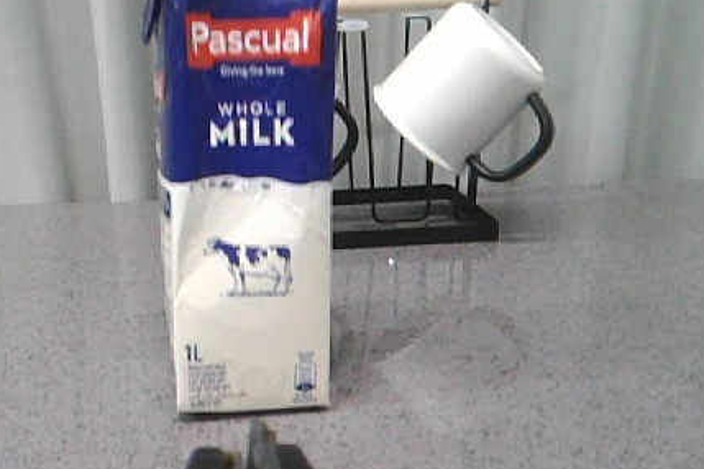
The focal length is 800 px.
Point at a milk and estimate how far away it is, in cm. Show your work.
Location: (246, 41)
Edges: (161, 184), (330, 184)
Size in pixels = 330 - 161 = 169 px
True size ≈ 7.2 cm
Distance = focal length · true size / size in pixels = 800 · 7.2 / 169 = 34.1 cm
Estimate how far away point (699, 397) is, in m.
0.383
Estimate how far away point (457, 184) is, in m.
0.665
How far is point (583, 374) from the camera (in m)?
0.409
